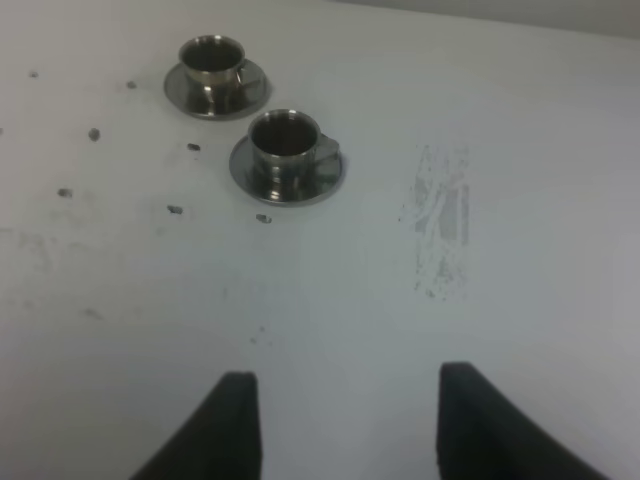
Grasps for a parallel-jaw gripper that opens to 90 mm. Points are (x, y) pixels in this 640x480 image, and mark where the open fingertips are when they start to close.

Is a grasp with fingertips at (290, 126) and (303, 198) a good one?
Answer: Yes

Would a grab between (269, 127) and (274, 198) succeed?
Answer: Yes

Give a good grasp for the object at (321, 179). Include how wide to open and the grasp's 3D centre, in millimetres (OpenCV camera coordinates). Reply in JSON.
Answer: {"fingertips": [[233, 179], [341, 170]], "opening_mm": 89, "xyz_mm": [-24, -57, 492]}

